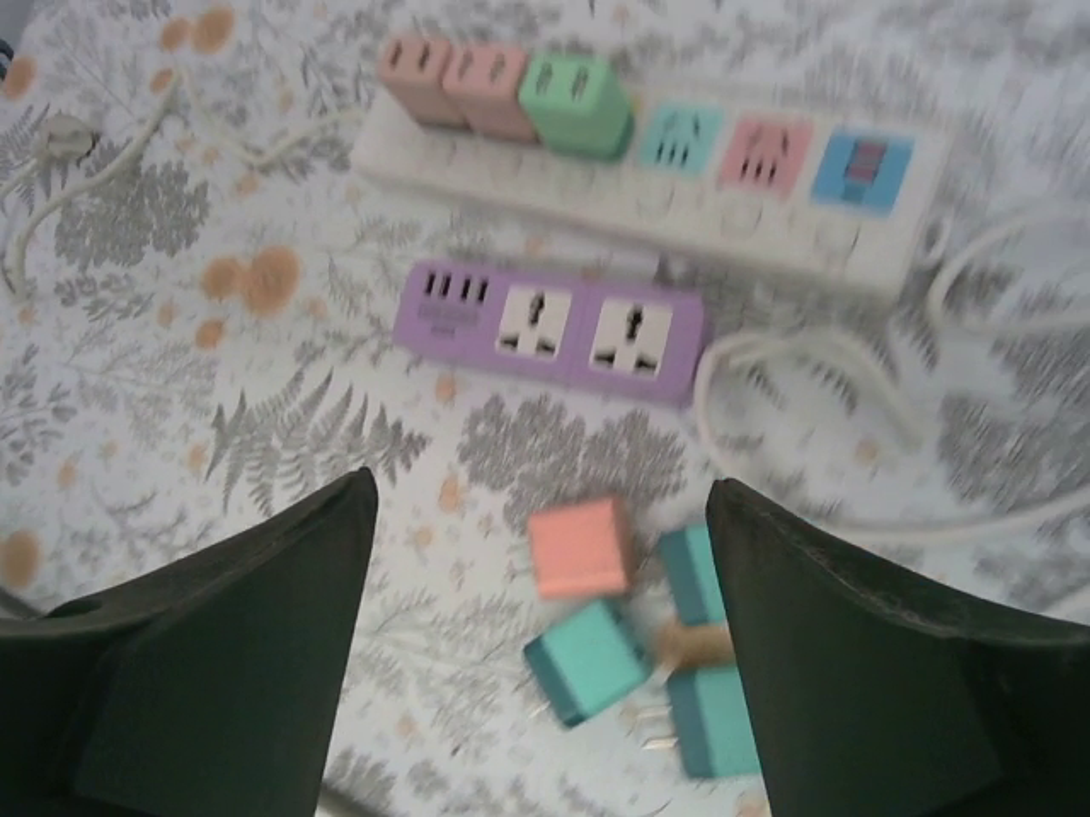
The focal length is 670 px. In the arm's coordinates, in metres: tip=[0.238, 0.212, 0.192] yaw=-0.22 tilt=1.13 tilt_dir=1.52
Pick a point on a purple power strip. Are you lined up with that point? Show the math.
Purple power strip: at (603, 336)
Spot straight below the gripper: (669, 528)
Offset right in the picture: about -0.026 m
Offset up in the picture: about 0.088 m
Picture right, in the arm's axes = (cos(yaw), sin(yaw)) = (cos(-0.22), sin(-0.22)) = (0.976, -0.218)
Picture up, in the arm's axes = (-sin(yaw), cos(yaw)) = (0.218, 0.976)
Move = offset right * picture right + offset up * picture up = -0.026 * (0.976, -0.218) + 0.088 * (0.218, 0.976) = (-0.006, 0.092) m
New position = tip + move = (0.238, 0.212) + (-0.006, 0.092) = (0.232, 0.304) m
Length of the move = sqrt((-0.006)^2 + 0.092^2) = 0.092 m
Lined up (within 0.02 m)? 0.092 >= 0.02, so no
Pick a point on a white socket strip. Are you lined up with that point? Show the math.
White socket strip: at (801, 194)
Spot straight below the gripper: (669, 528)
Offset right in the picture: about 0.066 m
Offset up in the picture: about 0.143 m
Picture right, in the arm's axes = (cos(yaw), sin(yaw)) = (cos(-0.22), sin(-0.22)) = (0.976, -0.218)
Picture up, in the arm's axes = (-sin(yaw), cos(yaw)) = (0.218, 0.976)
Move = offset right * picture right + offset up * picture up = 0.066 * (0.976, -0.218) + 0.143 * (0.218, 0.976) = (0.096, 0.125) m
New position = tip + move = (0.238, 0.212) + (0.096, 0.125) = (0.334, 0.337) m
Length of the move = sqrt(0.096^2 + 0.125^2) = 0.158 m
Lined up (within 0.02 m)? 0.158 >= 0.02, so no
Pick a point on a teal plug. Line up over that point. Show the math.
Teal plug: at (573, 97)
Spot straight below the gripper: (669, 528)
Offset right in the picture: about -0.023 m
Offset up in the picture: about 0.181 m
Picture right, in the arm's axes = (cos(yaw), sin(yaw)) = (cos(-0.22), sin(-0.22)) = (0.976, -0.218)
Picture up, in the arm's axes = (-sin(yaw), cos(yaw)) = (0.218, 0.976)
Move = offset right * picture right + offset up * picture up = -0.023 * (0.976, -0.218) + 0.181 * (0.218, 0.976) = (0.017, 0.182) m
New position = tip + move = (0.238, 0.212) + (0.017, 0.182) = (0.255, 0.394) m
Length of the move = sqrt(0.017^2 + 0.182^2) = 0.183 m
Lined up already (within 0.02 m)? 0.183 >= 0.02, so no
